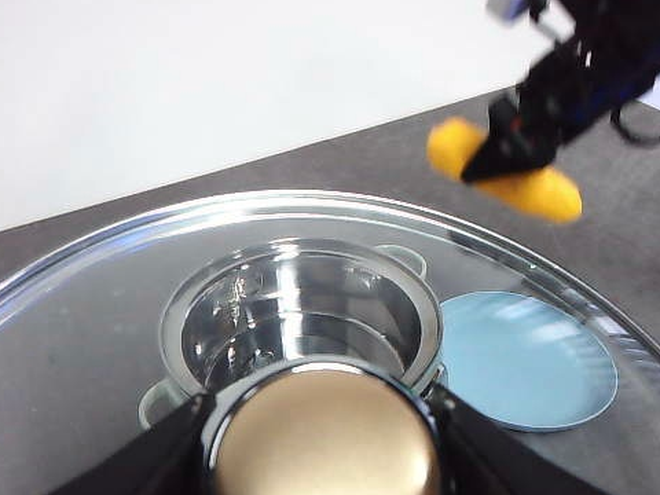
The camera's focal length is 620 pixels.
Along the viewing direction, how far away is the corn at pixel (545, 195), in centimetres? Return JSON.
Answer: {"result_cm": 47.5}
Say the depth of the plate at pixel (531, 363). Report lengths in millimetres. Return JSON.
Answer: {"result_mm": 638}
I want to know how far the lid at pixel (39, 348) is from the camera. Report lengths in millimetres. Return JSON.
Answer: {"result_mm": 650}
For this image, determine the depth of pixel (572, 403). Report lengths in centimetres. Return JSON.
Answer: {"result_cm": 59.6}
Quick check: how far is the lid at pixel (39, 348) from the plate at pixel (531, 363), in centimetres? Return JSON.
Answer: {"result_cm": 51.1}
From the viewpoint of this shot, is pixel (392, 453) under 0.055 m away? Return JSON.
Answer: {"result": false}
